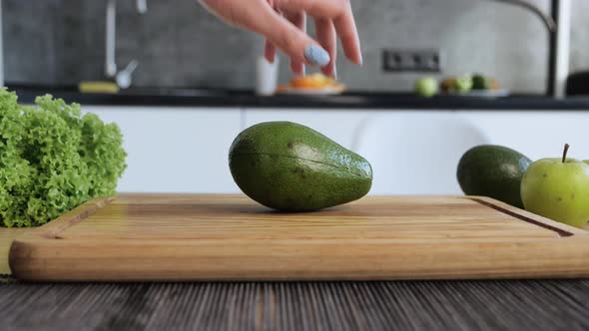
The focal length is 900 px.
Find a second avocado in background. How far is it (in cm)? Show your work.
Pixel: (493, 172)
Edge pixels: (458, 165), (520, 179)
Apparent size = sqrt((520 - 458)^2 + (179 - 165)^2) = 64 px
Actual size ≈ 6.8 cm
Depth = focal length * actual size / apparent size = 900 * 6.8 / 64 = 95.6 cm
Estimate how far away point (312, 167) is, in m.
0.854
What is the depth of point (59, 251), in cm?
73.6
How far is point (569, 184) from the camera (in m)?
0.880
